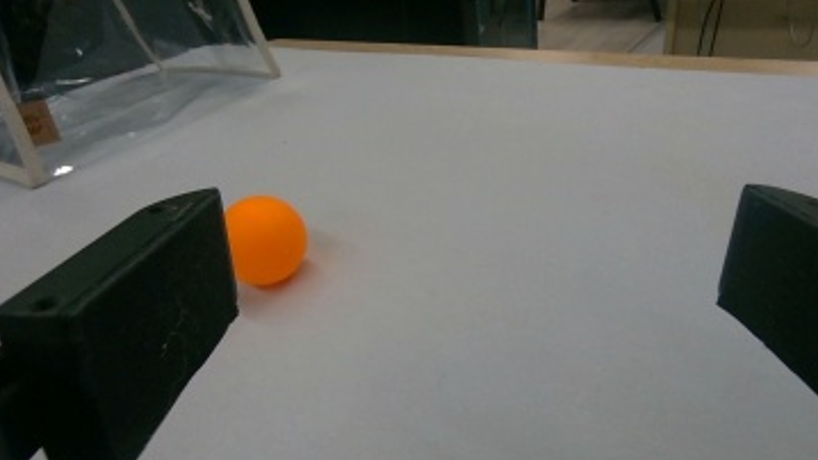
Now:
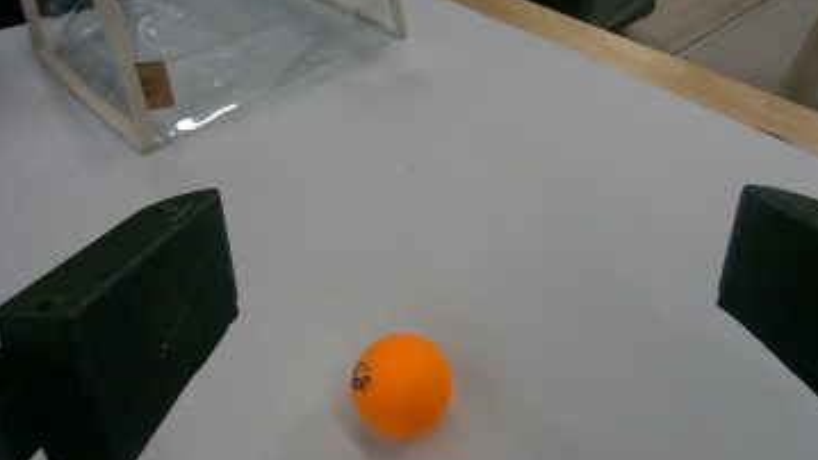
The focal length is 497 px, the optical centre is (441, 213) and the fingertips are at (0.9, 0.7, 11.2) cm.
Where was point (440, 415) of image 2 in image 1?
[306, 266]
